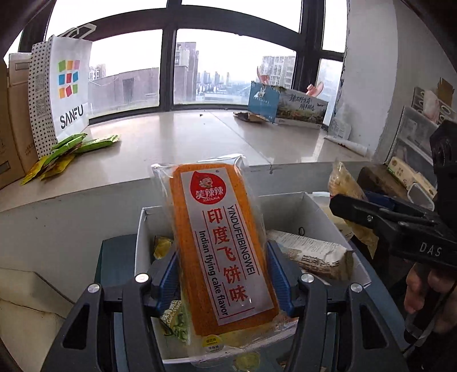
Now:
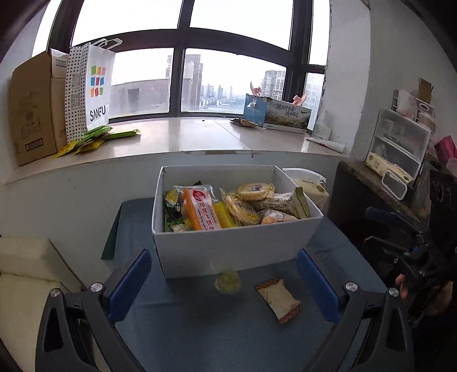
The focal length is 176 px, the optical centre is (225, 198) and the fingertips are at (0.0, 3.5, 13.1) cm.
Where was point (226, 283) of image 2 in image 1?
[243, 361]
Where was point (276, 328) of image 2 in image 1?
out of view
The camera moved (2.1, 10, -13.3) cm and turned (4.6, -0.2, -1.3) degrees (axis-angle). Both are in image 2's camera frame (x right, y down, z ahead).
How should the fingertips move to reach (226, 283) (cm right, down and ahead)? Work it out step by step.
Same point in image 1: (243, 361)
Lens distortion: too large to triangulate
Estimated depth ≈ 27.2 cm
Right of the camera ≈ 0.1 cm
Down from the camera ≈ 14.4 cm
From the fingertips = (right, down, depth) − fingertips = (0.1, 14.4, 27.2) − (0.0, 3.5, 13.1) = (0.1, 10.9, 14.1) cm
Is that point where the fingertips would close? no
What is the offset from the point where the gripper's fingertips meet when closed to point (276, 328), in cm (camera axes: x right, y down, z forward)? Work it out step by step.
Same point in image 1: out of view, so can't triangulate
Estimated depth ≈ 22.1 cm
Right of the camera ≈ 8.4 cm
Down from the camera ≈ 21.3 cm
From the fingertips = (right, down, depth) − fingertips = (8.4, 21.3, 22.1) − (0.0, 3.5, 13.1) = (8.4, 17.8, 9.0) cm
Is that point where the fingertips would close? no
